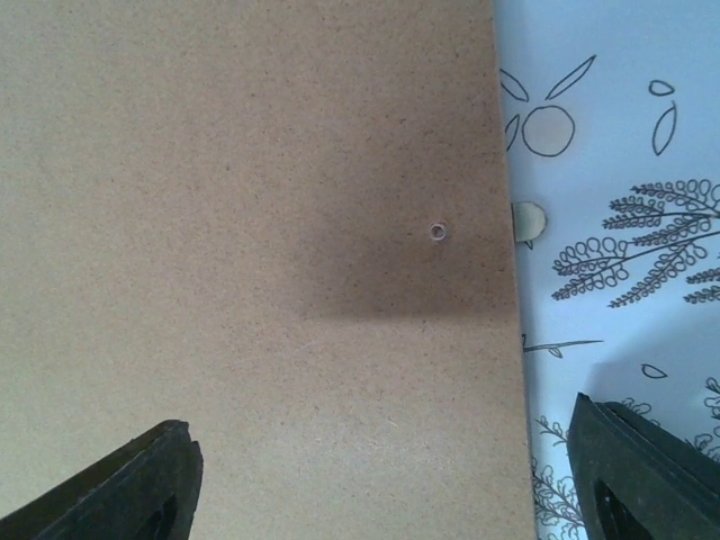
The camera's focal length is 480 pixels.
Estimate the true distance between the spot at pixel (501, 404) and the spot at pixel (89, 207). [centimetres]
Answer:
13.0
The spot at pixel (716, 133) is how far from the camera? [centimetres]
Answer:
7.5
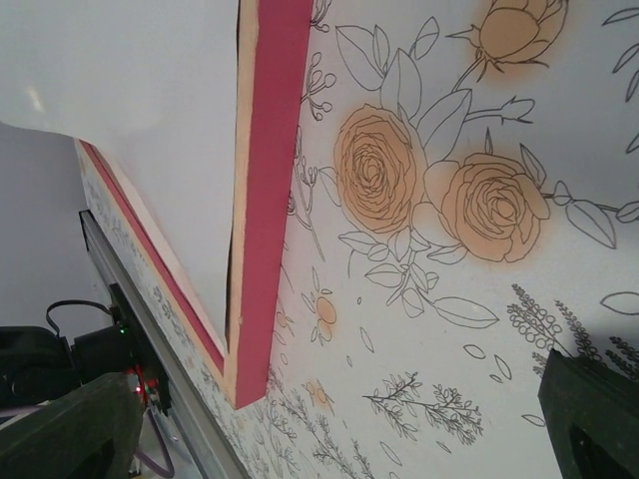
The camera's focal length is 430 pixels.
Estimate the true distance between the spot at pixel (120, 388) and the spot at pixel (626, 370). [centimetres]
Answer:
10.4
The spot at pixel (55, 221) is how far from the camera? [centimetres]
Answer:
71.3
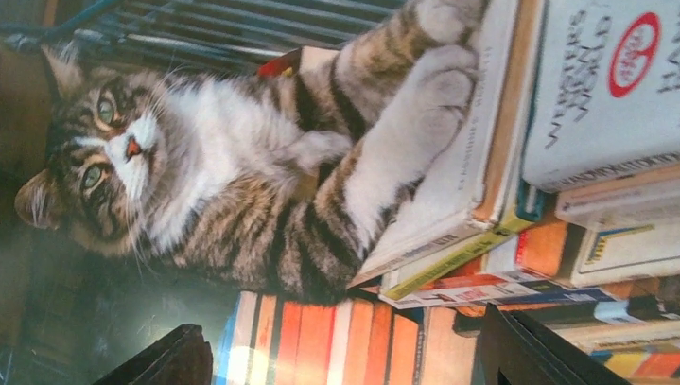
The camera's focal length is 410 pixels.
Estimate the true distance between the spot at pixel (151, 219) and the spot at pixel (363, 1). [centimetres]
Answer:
14.2
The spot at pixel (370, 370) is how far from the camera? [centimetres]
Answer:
17.2
